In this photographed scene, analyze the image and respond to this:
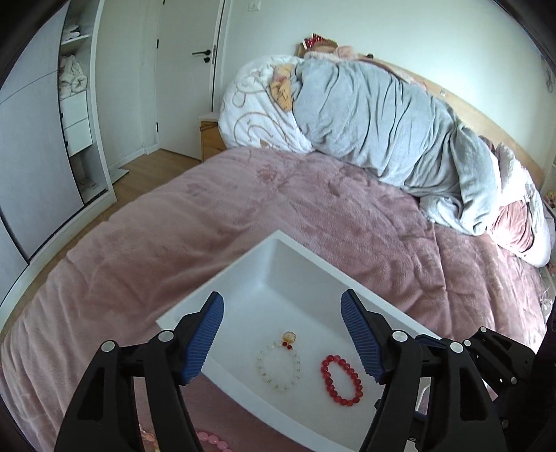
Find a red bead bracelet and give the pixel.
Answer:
[341, 379]

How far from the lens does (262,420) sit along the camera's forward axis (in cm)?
11.8

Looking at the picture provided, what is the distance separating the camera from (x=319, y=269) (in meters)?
0.248

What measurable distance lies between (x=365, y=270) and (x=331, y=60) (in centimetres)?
77.3

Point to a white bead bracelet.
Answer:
[279, 365]

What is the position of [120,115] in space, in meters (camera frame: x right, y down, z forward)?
(-1.509, -1.171, 1.332)

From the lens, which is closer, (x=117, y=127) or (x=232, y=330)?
(x=232, y=330)

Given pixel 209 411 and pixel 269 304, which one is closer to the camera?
pixel 209 411

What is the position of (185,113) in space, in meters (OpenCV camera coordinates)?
(-0.859, -1.140, 1.550)

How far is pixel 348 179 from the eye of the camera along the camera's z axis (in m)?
0.649

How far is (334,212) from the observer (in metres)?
0.501

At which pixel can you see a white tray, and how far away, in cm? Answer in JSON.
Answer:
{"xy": [243, 264], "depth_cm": 24.0}

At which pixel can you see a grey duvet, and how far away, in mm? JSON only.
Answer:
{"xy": [382, 129], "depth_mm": 574}

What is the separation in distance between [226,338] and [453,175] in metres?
0.761

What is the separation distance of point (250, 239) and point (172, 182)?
0.240 m

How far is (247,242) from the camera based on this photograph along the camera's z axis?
0.371m

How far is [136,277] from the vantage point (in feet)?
0.837

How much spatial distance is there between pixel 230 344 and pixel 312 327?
0.391 feet

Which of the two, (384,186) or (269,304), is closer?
(269,304)

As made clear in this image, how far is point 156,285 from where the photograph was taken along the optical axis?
26.3 cm

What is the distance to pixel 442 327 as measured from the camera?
0.291 m
